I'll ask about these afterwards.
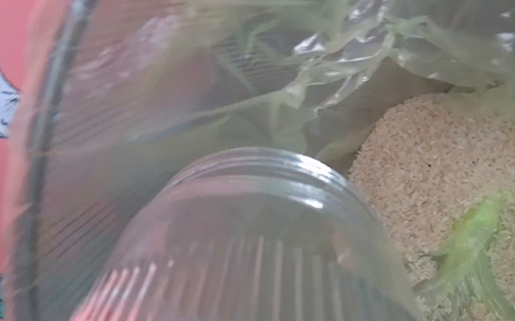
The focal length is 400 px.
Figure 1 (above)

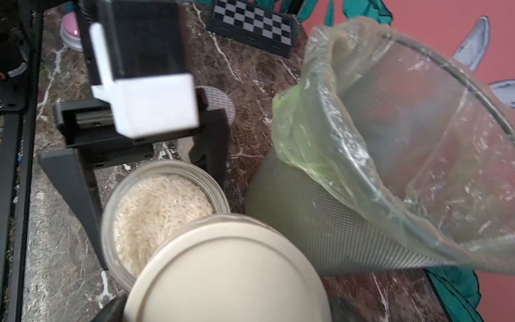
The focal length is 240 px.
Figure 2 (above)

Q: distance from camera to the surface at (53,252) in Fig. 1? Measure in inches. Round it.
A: 5 inches.
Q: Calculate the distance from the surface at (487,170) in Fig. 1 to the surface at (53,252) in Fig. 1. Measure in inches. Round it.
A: 10 inches.
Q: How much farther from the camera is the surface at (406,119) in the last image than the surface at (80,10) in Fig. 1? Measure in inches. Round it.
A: 10 inches.
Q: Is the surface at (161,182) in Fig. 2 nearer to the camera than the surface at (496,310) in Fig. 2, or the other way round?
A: The surface at (161,182) in Fig. 2.
